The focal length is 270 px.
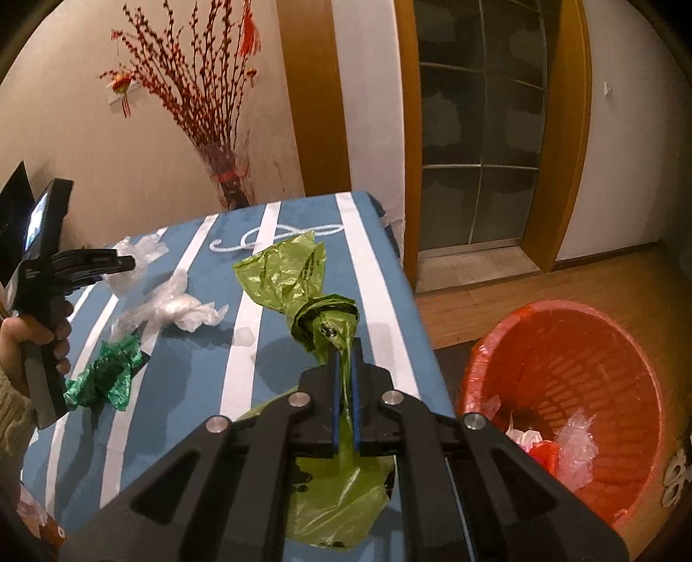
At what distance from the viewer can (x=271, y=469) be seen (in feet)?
0.156

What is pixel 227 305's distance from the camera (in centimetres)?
27.4

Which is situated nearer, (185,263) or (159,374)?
(159,374)

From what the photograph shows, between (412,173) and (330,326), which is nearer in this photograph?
(330,326)

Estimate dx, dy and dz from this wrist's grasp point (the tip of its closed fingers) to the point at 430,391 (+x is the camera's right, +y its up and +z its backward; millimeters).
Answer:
(65, -47, -54)

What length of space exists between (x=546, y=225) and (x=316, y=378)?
1.681 m

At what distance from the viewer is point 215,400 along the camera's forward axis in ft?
0.617

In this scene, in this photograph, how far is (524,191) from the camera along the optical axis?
126.2cm

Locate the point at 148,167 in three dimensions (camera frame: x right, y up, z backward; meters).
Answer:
(-0.716, 0.421, -0.708)

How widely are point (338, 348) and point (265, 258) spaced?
95mm

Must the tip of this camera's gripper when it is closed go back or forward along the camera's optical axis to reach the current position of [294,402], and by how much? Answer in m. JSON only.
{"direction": "back", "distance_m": 0.055}

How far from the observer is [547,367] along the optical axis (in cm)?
27.7

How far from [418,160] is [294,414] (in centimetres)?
93.0

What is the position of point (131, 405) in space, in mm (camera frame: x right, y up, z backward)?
(-208, -121, -175)

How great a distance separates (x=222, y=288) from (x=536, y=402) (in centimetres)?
49.1

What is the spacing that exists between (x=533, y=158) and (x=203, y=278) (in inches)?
65.68

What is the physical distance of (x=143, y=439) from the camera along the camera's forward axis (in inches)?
5.94

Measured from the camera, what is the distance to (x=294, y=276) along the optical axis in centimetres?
16.4

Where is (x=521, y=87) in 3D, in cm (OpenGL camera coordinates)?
(91.0, 100.0, -85.0)

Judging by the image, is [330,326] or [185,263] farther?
[185,263]

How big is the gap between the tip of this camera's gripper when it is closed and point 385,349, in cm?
9.7

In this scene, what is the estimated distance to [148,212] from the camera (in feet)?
2.689

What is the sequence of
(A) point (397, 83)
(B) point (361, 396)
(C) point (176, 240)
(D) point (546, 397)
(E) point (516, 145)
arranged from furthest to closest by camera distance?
(E) point (516, 145) → (A) point (397, 83) → (C) point (176, 240) → (D) point (546, 397) → (B) point (361, 396)

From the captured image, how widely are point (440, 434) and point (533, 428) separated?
444 mm

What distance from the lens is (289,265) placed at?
0.171m

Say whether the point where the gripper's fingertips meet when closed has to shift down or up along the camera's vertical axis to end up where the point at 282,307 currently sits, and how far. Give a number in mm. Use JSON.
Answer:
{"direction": "up", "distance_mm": 22}

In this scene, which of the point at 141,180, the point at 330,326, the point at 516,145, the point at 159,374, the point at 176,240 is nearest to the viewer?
the point at 330,326
